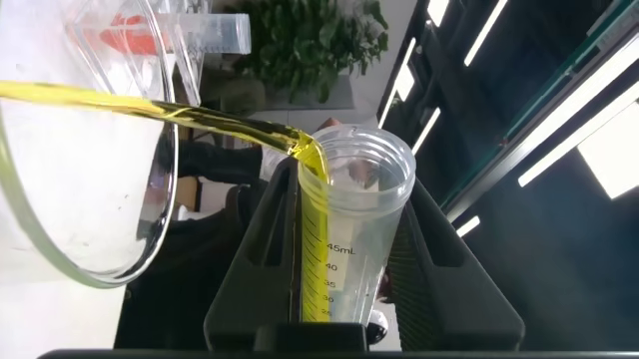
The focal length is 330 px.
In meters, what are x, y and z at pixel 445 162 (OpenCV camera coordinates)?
(1.822, -0.295, 4.584)

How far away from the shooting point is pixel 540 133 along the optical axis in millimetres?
3143

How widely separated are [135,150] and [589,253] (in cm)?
381.7

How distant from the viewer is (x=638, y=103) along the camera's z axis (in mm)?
2394

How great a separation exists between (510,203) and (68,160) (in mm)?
4242

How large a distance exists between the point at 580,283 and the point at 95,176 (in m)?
3.957

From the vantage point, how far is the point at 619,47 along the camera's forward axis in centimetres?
234.9

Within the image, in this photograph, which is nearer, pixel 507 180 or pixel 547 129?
pixel 547 129

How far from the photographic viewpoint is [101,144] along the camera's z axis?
0.260 metres

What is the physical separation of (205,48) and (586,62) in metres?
3.397

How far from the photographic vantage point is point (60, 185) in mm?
209

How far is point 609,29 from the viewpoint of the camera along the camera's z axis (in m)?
2.337

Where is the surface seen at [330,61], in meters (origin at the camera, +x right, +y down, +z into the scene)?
(0.130, -1.142, 3.039)

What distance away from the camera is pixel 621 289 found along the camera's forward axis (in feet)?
8.908

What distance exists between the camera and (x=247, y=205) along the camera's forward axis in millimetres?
737

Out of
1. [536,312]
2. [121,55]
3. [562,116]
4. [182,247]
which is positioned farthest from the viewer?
[536,312]

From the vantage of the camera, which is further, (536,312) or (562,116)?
(536,312)

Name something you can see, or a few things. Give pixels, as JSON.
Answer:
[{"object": "tube", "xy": [348, 239]}]
